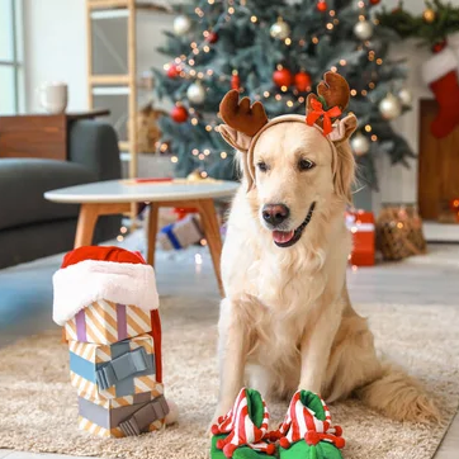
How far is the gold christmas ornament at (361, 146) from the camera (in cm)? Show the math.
Endpoints: (359, 133), (359, 156)
Physical size ≈ 11.4 cm
Apparent size = 156 − 133 = 23 px
Focal length ≈ 910 px
Distance from the camera = focal length × physical size / apparent size = 910 × 11.4 / 23 = 451.0 cm
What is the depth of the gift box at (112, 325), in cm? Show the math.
Endpoints: (65, 323), (152, 330)
Physical size ≈ 17.2 cm
Apparent size = √((152 − 65)² + (330 − 323)²) = 87 px
Distance from the camera = focal length × physical size / apparent size = 910 × 17.2 / 87 = 179.9 cm
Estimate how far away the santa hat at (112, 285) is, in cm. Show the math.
Endpoints: (52, 286), (156, 287)
Physical size ≈ 20.8 cm
Apparent size = √((156 − 52)² + (287 − 286)²) = 104 px
Distance from the camera = focal length × physical size / apparent size = 910 × 20.8 / 104 = 182.0 cm
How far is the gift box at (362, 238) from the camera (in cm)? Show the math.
Endpoints: (359, 209), (363, 266)
Physical size ≈ 26.1 cm
Apparent size = √((363 − 359)² + (266 − 209)²) = 57 px
Distance from the camera = focal length × physical size / apparent size = 910 × 26.1 / 57 = 416.7 cm
